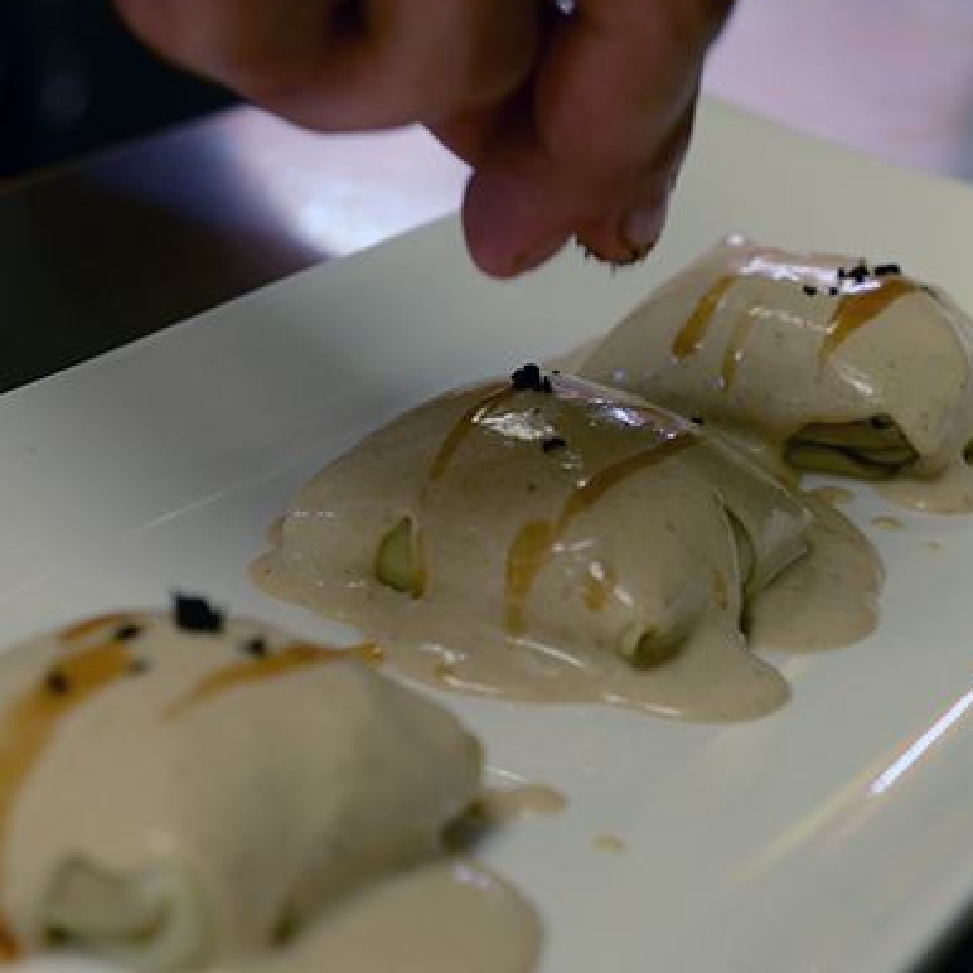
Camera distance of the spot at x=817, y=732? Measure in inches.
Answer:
17.1 inches.
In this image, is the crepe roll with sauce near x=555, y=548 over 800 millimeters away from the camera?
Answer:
No.
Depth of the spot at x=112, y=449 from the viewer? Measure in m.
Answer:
0.485 meters.
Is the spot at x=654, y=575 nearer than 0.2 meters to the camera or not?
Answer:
No.
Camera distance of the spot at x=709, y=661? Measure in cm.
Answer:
45.1 centimeters.
